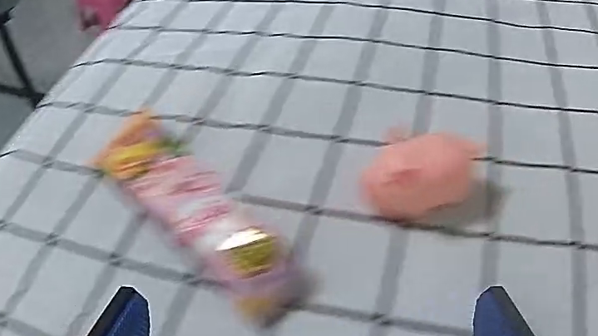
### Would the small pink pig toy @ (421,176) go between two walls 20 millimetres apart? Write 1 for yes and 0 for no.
0

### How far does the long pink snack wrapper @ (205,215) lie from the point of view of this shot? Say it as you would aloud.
one hundred ninety-eight millimetres

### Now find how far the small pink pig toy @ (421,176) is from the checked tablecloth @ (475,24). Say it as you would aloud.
one hundred seventy-seven millimetres

